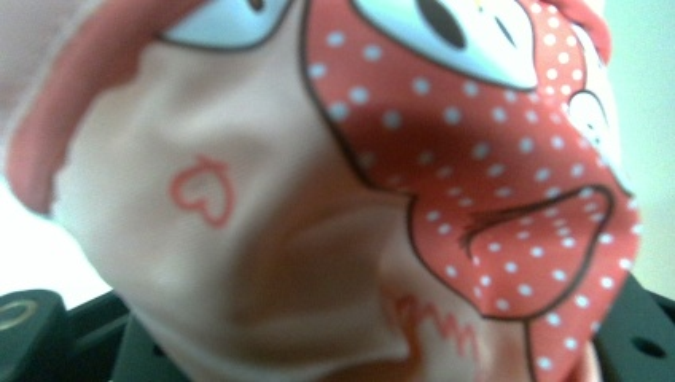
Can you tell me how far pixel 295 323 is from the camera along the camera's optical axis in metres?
0.054

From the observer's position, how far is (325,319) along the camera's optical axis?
0.054 m

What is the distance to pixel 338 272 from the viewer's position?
0.054 meters

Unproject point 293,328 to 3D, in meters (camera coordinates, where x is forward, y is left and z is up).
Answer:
(0.054, 0.007, -0.021)

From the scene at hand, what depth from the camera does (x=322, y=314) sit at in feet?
0.177

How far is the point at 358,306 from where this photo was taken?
54mm

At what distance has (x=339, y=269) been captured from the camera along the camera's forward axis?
0.054 m

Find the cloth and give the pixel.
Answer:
(319, 209)

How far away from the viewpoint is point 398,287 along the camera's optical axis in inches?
2.20

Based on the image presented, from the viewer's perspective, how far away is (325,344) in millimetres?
54

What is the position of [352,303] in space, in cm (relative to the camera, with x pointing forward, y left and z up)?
(5.4, -0.2, -1.8)
